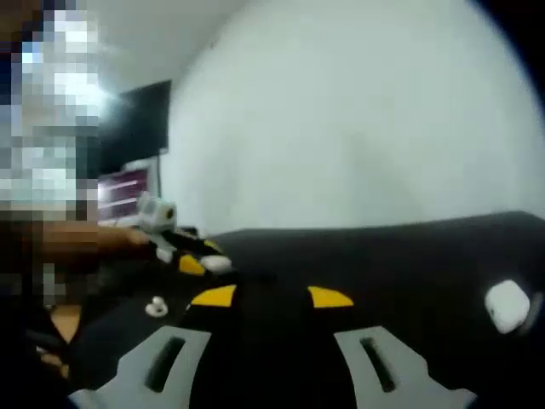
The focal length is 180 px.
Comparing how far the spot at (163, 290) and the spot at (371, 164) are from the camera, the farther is the spot at (371, 164).
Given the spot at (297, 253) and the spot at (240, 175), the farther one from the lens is the spot at (240, 175).
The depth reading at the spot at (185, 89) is 1324 mm.
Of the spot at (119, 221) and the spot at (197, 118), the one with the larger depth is the spot at (197, 118).
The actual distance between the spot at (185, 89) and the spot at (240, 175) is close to 1272 mm.
